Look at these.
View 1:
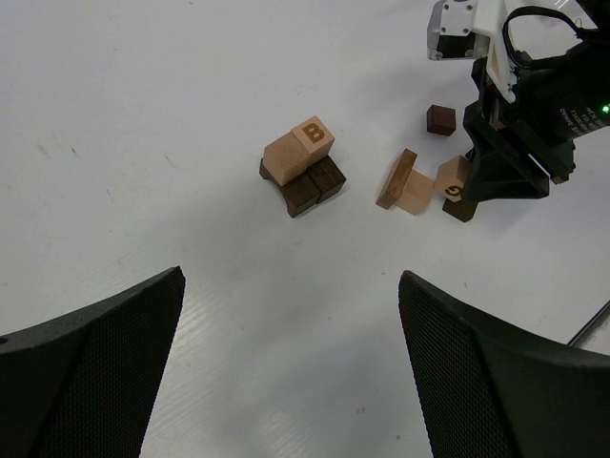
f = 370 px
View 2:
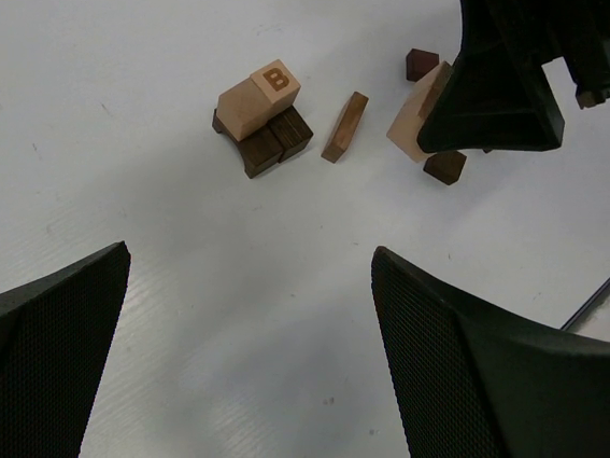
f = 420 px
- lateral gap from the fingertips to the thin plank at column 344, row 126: Right 3 inches.
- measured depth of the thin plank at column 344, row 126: 14 inches.
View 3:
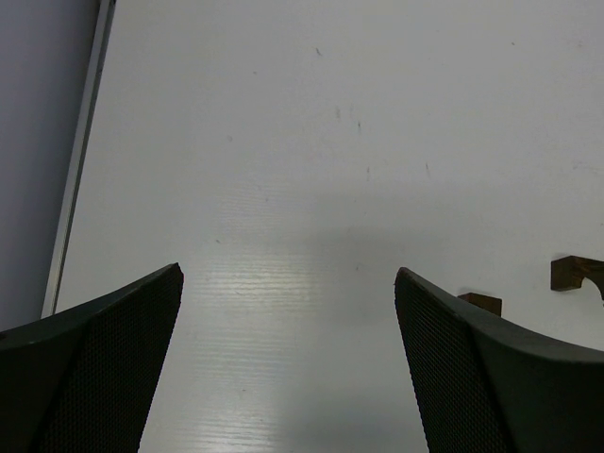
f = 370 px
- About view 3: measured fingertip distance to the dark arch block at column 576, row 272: 13 inches.
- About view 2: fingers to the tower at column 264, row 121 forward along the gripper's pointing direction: 7 inches.
